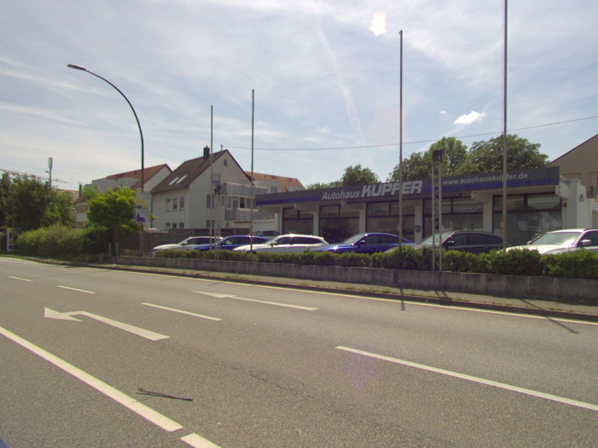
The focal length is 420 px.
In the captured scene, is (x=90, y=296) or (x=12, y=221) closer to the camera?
(x=90, y=296)

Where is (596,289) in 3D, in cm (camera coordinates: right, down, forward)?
(574, 123, 781)

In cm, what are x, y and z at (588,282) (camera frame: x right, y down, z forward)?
(568, 112, 793)

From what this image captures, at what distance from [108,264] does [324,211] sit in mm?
13953

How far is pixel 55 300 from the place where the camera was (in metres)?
10.5

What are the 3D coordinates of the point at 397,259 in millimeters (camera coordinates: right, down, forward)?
(2672, 929, 11251)

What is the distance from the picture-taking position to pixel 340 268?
1267cm

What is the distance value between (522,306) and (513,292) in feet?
5.05

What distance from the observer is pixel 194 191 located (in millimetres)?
48422

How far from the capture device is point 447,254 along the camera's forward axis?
10386 mm

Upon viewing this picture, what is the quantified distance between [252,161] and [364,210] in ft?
37.9

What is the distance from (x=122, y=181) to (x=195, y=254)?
179ft

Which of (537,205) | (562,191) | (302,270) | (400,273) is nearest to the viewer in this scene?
(400,273)

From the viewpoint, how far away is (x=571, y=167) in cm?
4669

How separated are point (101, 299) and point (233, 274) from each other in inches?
234

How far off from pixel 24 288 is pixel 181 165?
47.2 m

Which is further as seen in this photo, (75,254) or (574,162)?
(574,162)

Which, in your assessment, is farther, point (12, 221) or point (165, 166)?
point (165, 166)

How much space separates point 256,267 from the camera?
15657mm

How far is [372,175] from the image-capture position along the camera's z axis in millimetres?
55550

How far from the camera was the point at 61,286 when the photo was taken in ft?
47.1

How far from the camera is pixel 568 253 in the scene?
10.1m

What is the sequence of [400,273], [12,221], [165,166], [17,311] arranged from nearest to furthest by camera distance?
[17,311]
[400,273]
[12,221]
[165,166]
